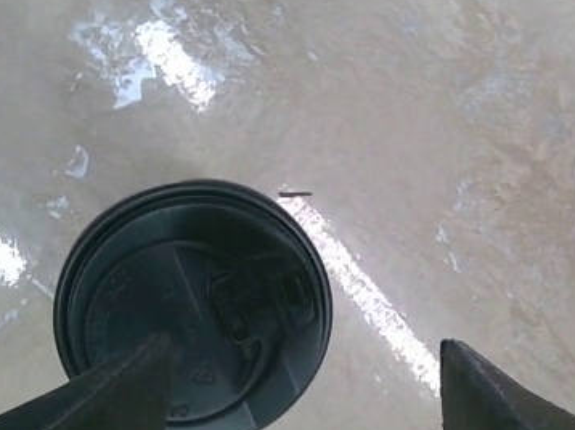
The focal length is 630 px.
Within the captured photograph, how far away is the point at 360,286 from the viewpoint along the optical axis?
0.328m

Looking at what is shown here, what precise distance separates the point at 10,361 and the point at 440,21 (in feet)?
0.898

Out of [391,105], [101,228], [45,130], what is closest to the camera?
[101,228]

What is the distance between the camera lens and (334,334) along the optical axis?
32.8cm

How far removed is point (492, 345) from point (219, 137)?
18.8cm

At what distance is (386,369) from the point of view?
0.333 metres

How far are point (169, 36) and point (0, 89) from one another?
3.15 inches

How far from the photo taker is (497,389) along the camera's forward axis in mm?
106

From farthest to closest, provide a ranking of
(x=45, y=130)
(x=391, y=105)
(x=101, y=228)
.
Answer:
1. (x=391, y=105)
2. (x=45, y=130)
3. (x=101, y=228)

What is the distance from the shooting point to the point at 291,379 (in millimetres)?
203

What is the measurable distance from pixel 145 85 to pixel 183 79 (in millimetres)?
18

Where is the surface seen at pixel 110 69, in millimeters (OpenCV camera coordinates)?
(-83, -68, 305)

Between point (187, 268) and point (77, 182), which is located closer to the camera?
point (187, 268)

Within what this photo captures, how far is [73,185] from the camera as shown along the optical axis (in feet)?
1.000

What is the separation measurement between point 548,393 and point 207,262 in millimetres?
248

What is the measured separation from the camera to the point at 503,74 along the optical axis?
13.14 inches

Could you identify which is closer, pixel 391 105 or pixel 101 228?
pixel 101 228

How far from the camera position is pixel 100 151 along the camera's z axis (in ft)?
1.004

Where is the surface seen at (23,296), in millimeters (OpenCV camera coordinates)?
(-125, 39, 304)

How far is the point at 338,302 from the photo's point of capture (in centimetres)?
32.7

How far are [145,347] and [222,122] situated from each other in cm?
19.1

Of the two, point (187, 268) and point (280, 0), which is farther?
point (280, 0)

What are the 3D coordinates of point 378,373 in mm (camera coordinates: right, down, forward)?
(49, 86, 332)
